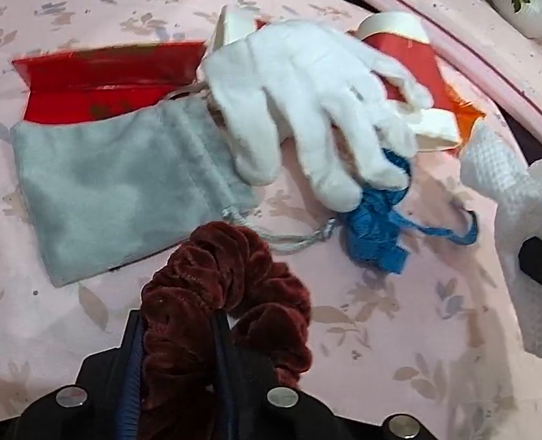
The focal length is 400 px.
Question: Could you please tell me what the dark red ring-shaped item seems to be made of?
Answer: Soft, velvety fabric

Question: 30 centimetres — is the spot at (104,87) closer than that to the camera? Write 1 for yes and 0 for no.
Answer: 1

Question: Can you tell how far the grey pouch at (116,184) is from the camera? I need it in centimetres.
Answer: 16.6

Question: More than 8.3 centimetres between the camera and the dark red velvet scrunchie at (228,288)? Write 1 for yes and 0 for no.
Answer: 1

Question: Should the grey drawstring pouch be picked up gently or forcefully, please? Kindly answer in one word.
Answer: Gently

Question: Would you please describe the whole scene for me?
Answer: Several items are gathered on a pale pink surface with a leaf pattern, including a grey drawstring pouch, a white glove, a dark red gathered fabric ring and a crumpled blue item. Some red and white objects lie behind them, and dark gripper parts are visible along the bottom edge.

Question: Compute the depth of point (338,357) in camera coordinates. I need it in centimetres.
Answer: 16.2

